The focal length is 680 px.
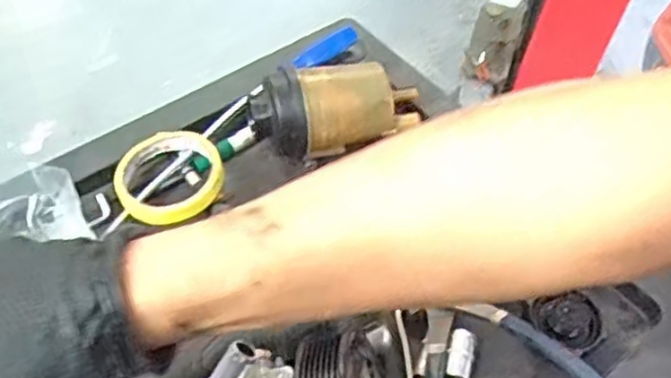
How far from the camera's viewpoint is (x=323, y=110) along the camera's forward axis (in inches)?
22.94

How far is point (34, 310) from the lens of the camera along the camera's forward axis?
0.24 m

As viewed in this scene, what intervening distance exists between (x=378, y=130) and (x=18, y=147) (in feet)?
5.01

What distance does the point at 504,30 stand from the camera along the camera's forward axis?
177.8 cm

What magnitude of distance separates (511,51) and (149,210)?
4.408 ft

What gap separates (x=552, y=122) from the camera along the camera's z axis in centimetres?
27.2

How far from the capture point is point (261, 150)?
639 mm

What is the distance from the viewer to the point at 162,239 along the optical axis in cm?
25.4

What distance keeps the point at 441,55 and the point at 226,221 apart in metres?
1.99

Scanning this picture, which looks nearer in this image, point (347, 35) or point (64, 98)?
point (347, 35)

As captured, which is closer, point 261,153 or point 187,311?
point 187,311

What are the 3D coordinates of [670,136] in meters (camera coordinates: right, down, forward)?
(0.125, -0.020, 0.256)

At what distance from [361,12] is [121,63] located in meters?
0.72

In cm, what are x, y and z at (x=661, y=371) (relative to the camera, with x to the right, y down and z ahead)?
(24.5, 13.7, 51.4)

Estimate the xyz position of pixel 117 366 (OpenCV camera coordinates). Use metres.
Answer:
(-0.079, 0.065, 0.249)

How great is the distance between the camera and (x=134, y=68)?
2.01 meters

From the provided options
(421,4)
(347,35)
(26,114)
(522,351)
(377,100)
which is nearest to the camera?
(522,351)

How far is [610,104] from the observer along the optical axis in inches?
10.51

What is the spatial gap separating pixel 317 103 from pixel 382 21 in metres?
1.57

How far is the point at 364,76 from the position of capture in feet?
1.94

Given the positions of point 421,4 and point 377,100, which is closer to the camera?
point 377,100

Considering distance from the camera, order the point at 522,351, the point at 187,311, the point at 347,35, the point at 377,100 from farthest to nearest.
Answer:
the point at 347,35 → the point at 377,100 → the point at 522,351 → the point at 187,311

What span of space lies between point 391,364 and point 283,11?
165.7 centimetres
